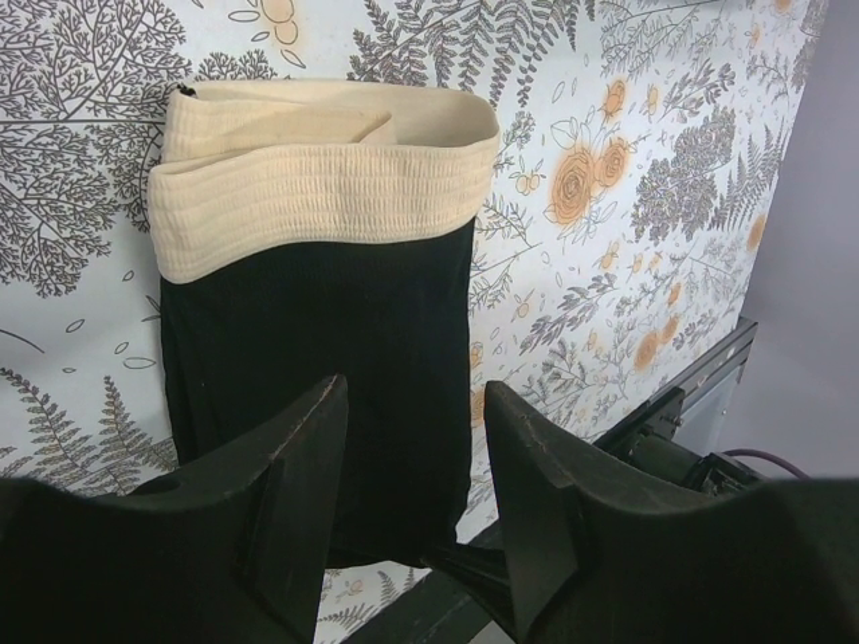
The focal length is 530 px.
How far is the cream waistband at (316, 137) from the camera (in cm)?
17.2
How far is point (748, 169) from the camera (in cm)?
47.7
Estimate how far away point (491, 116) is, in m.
0.199
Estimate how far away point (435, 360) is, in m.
0.259
